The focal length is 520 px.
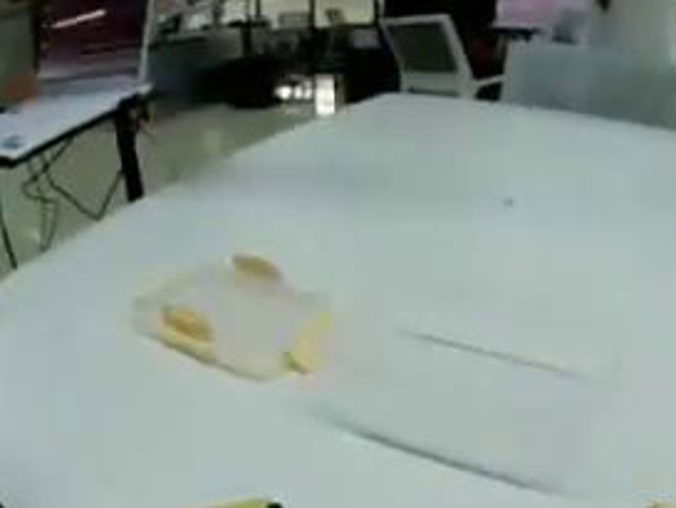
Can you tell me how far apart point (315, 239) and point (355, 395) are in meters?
0.248

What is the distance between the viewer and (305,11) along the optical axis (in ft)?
17.193

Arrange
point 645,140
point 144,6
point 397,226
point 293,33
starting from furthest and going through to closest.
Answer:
point 293,33
point 645,140
point 144,6
point 397,226

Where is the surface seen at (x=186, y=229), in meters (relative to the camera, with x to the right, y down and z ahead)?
(-0.189, -0.031, 0.634)

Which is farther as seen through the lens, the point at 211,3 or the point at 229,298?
the point at 211,3

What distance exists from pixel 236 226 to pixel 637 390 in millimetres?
467

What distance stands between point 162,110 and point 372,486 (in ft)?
17.476

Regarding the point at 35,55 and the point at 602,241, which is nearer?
the point at 602,241

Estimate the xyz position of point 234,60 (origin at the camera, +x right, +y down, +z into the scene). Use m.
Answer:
(-1.149, -1.987, 5.160)

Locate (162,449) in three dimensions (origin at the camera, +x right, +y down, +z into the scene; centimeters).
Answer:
(-12.2, 12.6, 32.0)

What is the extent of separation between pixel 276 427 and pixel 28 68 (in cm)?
96.9

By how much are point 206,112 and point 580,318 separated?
5071 mm

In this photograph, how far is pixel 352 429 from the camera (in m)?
0.323

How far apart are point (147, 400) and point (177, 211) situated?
14.67 inches

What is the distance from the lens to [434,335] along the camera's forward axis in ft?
1.316

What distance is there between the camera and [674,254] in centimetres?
47.8

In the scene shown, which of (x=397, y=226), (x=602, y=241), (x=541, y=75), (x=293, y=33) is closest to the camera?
(x=602, y=241)

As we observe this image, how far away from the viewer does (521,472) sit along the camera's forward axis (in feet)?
0.897

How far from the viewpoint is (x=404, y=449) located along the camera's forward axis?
0.303 m

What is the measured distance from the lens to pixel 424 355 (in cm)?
38.1

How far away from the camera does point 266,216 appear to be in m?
0.637

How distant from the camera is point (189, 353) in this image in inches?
16.19
